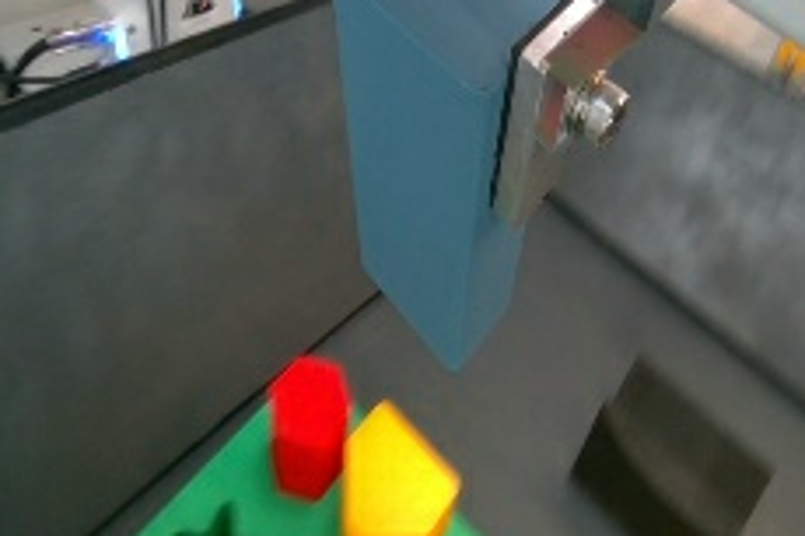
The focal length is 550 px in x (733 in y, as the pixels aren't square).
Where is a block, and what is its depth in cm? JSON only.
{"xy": [313, 401], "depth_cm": 34.1}
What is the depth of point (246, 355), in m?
0.445
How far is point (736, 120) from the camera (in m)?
0.586
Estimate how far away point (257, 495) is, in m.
0.353
